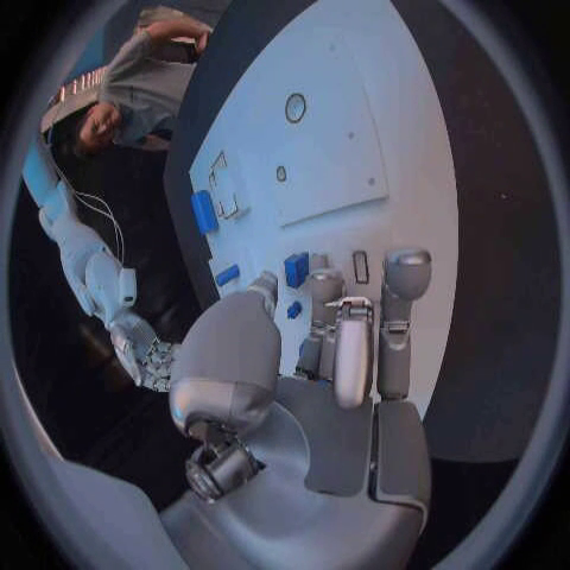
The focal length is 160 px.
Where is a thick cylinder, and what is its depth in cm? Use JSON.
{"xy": [203, 213], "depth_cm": 23.5}
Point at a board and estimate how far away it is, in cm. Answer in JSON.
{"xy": [344, 132], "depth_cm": 9.6}
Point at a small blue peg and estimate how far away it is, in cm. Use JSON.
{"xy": [295, 268], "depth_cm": 14.0}
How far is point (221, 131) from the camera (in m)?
0.18
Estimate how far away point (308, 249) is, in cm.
15.8
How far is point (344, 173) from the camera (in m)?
0.11
